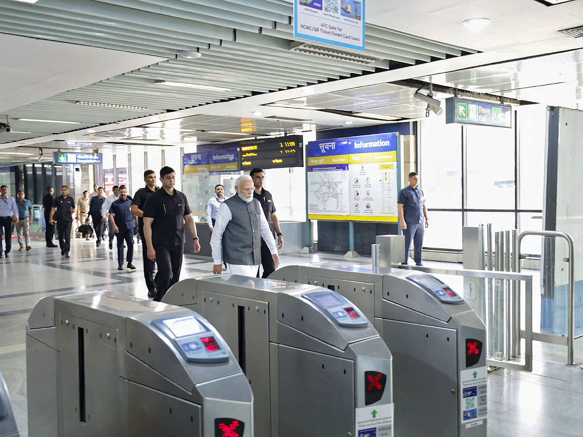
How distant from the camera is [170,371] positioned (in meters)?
1.82

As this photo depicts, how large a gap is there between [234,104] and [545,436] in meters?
6.47

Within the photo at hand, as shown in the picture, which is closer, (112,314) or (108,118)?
(112,314)

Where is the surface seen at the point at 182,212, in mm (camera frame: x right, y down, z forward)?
(-1180, -61, 5957)

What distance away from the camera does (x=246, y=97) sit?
7867 mm

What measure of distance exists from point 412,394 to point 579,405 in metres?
1.26

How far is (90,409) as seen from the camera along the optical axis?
2271 millimetres

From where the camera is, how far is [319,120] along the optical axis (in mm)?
10414

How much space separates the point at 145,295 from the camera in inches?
284

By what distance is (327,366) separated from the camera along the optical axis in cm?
244

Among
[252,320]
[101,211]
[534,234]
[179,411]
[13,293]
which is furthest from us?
[101,211]

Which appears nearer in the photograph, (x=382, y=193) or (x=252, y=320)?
(x=252, y=320)

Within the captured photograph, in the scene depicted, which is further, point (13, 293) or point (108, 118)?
point (108, 118)

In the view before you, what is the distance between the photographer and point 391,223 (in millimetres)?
10945

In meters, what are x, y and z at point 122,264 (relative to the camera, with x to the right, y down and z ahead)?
(-3.02, 0.83, 9.82)

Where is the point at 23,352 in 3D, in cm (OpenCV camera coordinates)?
(-230, 115, 470)

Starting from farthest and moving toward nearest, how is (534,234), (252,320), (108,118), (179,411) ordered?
(108,118), (534,234), (252,320), (179,411)

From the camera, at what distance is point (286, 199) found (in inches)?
537

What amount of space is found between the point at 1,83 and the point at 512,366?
608cm

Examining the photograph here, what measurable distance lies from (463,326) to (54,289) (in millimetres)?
6635

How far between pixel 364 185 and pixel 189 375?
939 centimetres

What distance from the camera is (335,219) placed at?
11.5 meters

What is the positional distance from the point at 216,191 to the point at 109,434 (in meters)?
8.20
